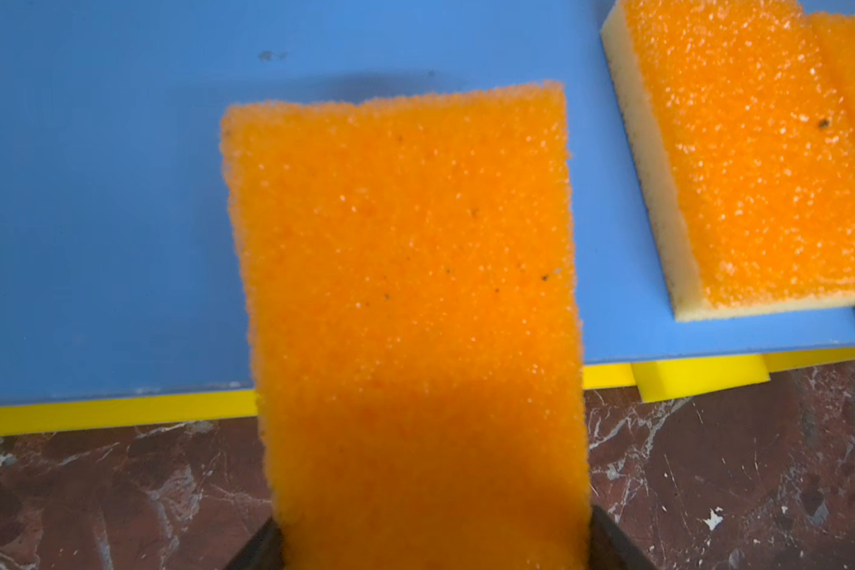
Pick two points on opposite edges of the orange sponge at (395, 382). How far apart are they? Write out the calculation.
Actual span ≈ 6.6 cm
Opposite edges: (257, 392), (582, 370)
Apparent span = √((582 - 257)² + (392 - 370)²) = 326 px
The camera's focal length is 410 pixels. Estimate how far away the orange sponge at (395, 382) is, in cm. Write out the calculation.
Distance = focal length · actual span / apparent span = 410 · 6.6 / 326 = 8.3 cm
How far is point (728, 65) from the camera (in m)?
0.143
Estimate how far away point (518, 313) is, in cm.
8.4
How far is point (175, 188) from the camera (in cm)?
12.8
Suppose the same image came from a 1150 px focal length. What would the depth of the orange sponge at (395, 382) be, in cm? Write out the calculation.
Distance = focal length · actual span / apparent span = 1150 · 6.6 / 326 = 23.3 cm
